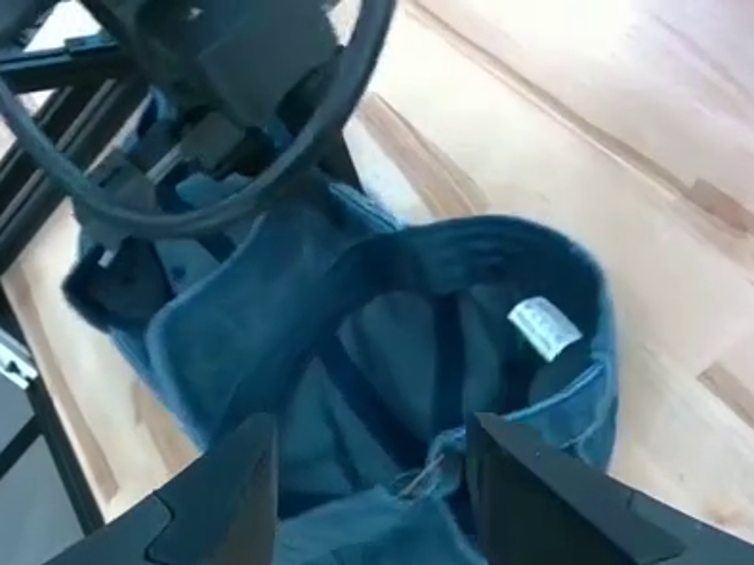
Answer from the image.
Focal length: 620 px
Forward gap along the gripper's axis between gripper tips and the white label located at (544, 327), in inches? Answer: 6.0 inches more.
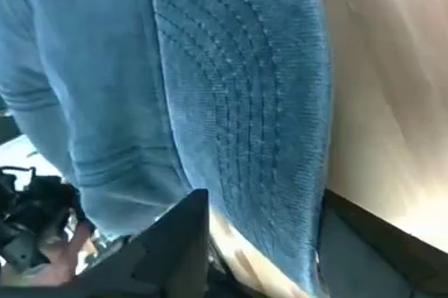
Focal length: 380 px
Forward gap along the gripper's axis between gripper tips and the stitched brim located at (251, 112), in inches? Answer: 0.5 inches more.
